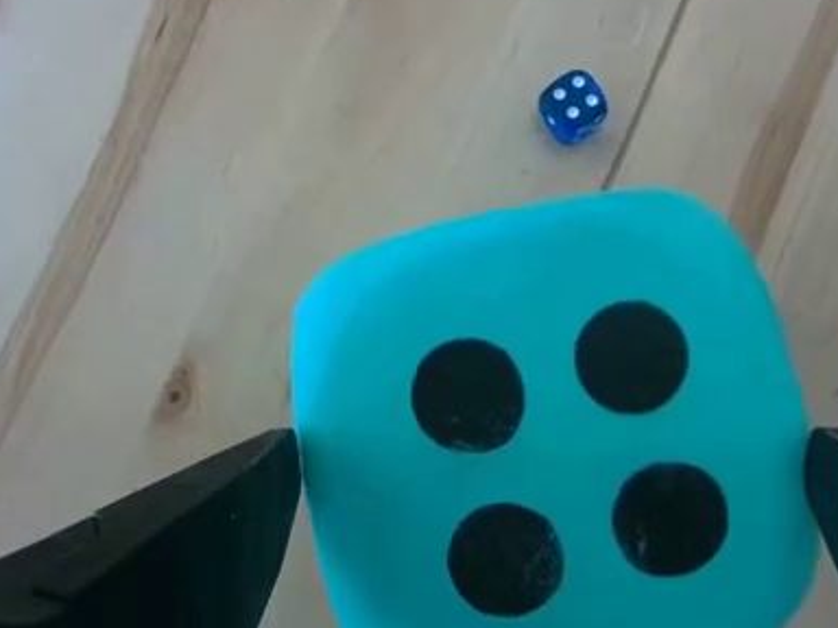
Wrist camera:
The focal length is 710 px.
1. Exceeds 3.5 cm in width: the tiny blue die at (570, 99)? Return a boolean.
False
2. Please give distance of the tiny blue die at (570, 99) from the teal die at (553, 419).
10.0 cm
